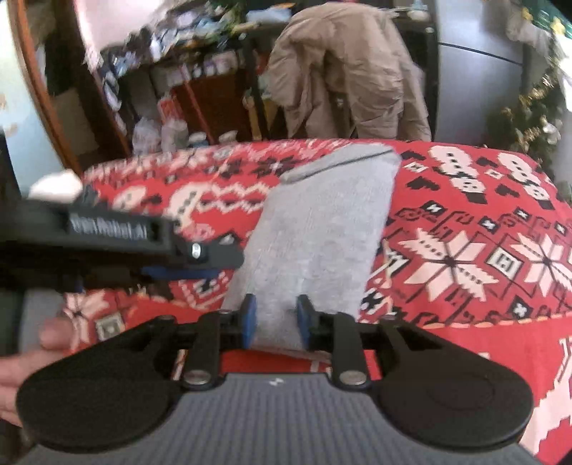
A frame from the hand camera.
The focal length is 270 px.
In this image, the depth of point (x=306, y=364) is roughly 0.161 meters.
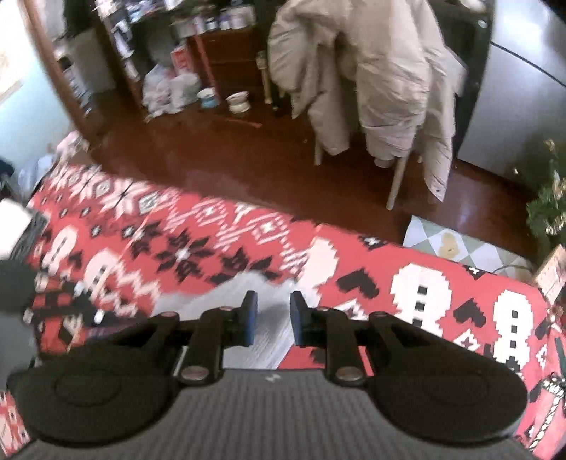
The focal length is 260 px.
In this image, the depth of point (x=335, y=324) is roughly 0.082 meters.
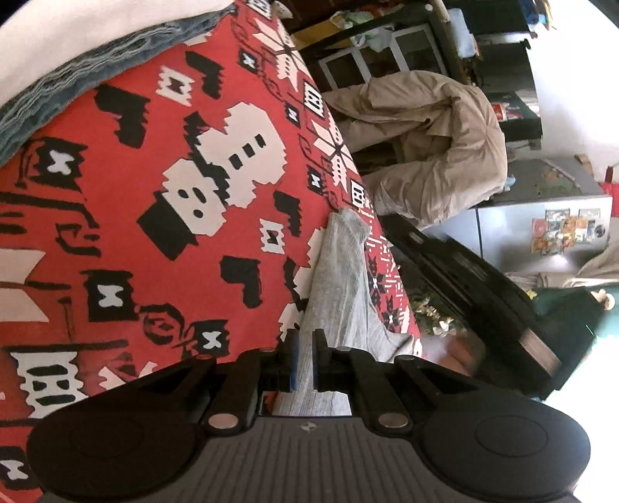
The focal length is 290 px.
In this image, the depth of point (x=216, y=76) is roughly 0.164 meters.
